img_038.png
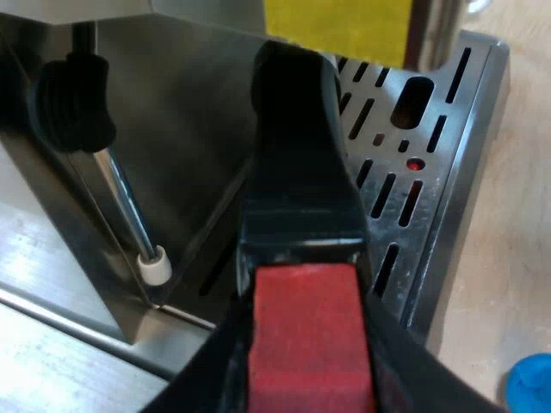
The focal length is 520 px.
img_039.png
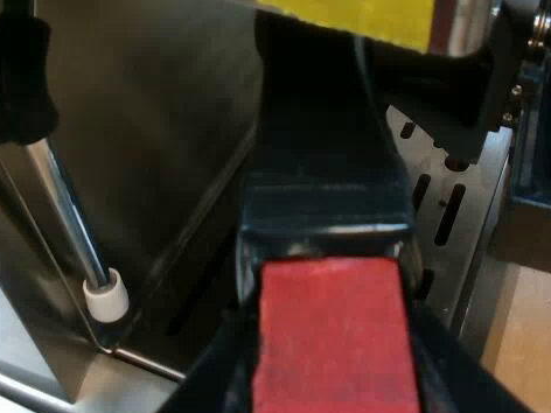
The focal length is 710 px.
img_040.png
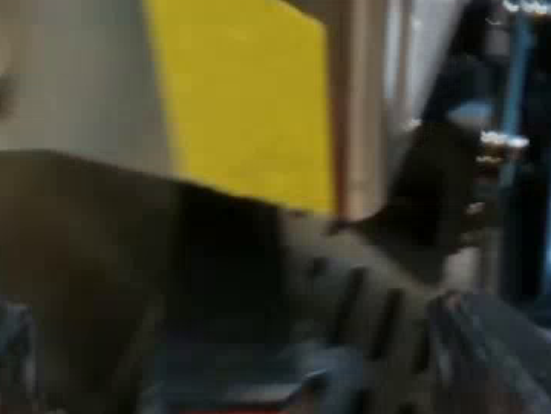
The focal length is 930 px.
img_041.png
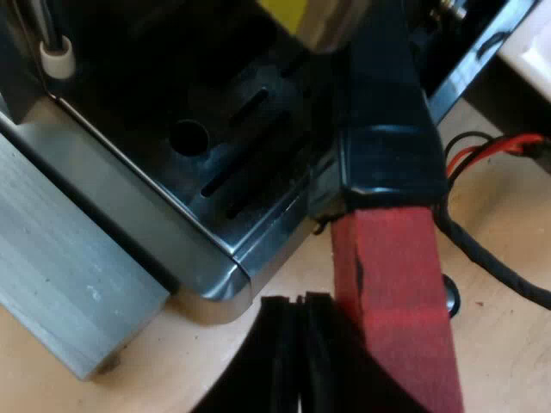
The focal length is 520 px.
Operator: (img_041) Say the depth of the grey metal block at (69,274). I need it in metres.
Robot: 0.227m
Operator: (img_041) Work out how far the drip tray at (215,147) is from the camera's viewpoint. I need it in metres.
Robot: 0.255m
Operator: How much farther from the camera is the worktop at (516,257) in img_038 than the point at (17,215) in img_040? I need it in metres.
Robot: 0.092m
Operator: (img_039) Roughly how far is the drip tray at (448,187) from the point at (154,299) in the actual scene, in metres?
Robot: 0.133m
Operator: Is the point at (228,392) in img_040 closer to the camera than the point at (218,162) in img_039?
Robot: yep
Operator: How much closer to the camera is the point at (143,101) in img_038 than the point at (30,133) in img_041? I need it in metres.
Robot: 0.041m
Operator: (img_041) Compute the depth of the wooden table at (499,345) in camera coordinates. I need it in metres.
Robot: 0.330m
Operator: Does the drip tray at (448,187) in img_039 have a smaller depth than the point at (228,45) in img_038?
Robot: nope
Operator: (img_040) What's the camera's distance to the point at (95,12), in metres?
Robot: 0.133m
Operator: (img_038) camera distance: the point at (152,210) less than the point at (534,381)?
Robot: yep
